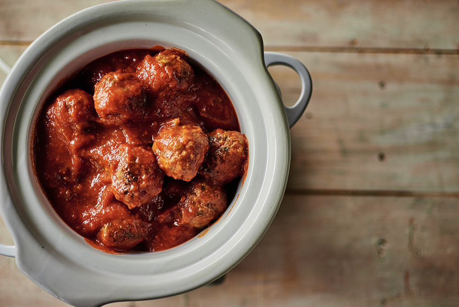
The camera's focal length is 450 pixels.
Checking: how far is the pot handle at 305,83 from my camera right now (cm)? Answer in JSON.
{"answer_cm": 37.5}
